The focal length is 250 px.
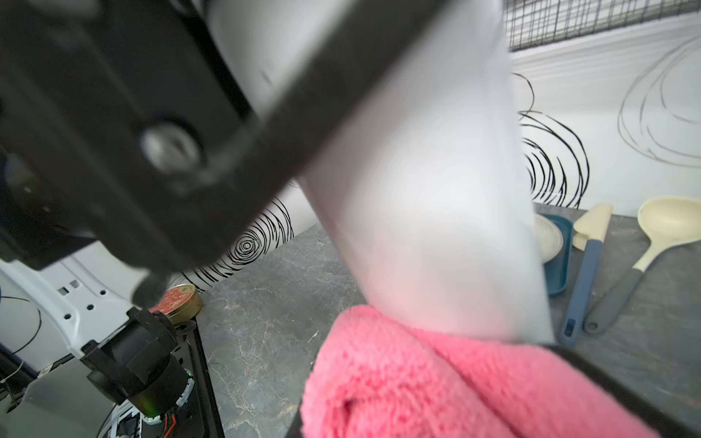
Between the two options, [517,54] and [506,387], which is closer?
[506,387]

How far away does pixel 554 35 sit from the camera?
0.452 metres

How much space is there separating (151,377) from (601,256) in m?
0.687

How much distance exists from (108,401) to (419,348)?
58.9 cm

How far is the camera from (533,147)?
561 mm

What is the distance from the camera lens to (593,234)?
387mm

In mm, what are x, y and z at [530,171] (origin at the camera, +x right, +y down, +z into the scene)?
(447, -103, 584)

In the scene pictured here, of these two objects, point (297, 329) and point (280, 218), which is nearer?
point (297, 329)

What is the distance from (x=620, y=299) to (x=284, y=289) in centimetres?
54.1

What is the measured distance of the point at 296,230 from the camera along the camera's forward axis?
796 millimetres

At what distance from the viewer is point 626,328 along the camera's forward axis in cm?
30.1

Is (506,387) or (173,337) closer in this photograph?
(506,387)

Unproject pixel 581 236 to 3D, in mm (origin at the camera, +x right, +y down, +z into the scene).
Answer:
(396, 29, 407)

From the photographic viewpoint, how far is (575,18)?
0.423 metres

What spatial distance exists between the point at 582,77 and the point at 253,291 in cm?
77.6

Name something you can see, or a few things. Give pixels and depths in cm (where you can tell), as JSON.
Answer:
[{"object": "red-lidded tin", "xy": [177, 300], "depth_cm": 52.7}, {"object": "cloth", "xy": [417, 378], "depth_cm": 5.9}, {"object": "white thermos wall", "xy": [437, 227]}]

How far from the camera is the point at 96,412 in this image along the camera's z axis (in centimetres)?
39.3

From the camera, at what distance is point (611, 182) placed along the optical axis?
483 millimetres
